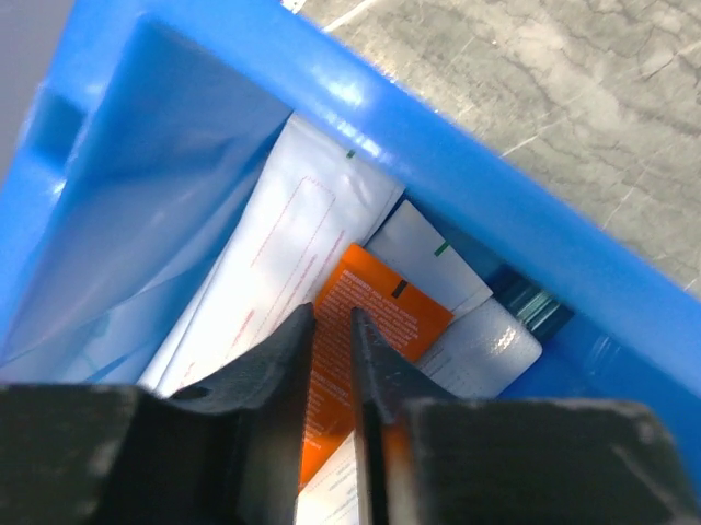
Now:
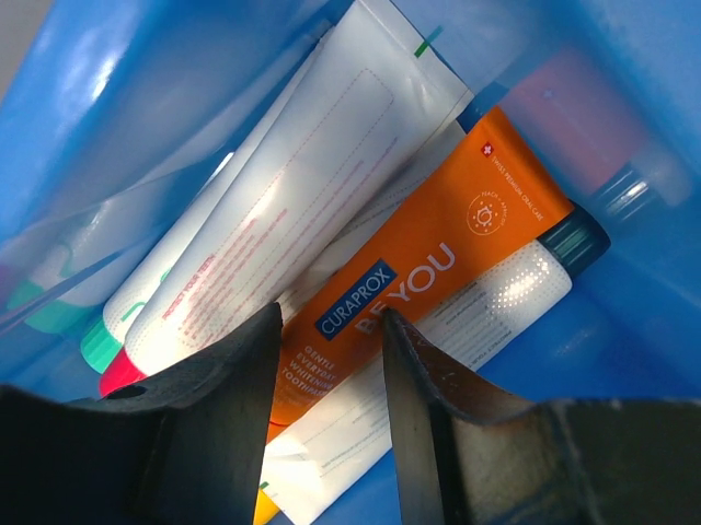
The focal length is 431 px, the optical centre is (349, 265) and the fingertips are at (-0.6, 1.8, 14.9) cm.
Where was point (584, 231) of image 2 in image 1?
[546, 295]
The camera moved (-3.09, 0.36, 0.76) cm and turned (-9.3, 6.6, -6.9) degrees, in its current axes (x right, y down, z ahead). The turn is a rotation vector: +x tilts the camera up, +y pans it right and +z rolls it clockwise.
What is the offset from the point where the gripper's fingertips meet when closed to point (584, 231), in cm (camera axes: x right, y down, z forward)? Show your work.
Same point in image 1: (546, 295)
Lens distortion: small
Without the rotation = (546, 295) rotated by (9.3, -6.6, 6.9) degrees = (488, 245)
Parallax in x = 488 - 584 = -96 px
Pixels from centre = 488 - 349 = 139 px
Depth = (focal length × move right - pixels from centre × move ahead) / parallax = (431 × (-3.09) - 139 × 0.76) / (-96) = (-1331.79 - 105.64) / (-96) = -1437.43 / (-96) = 15.0 cm
Right of the camera = (x - centre x) × depth / focal length = (584 - 349) × 15.0 / 431 = 8.2 cm
Down from the camera = (y - centre y) × depth / focal length = (231 - 265) × 15.0 / 431 = -1.2 cm
From the fingertips = (right, down, depth) - fingertips = (8.2, -1.2, 15.0) - (-0.6, 1.8, 14.9) = (8.8, -3.0, 0.1) cm
Between the fingers? no
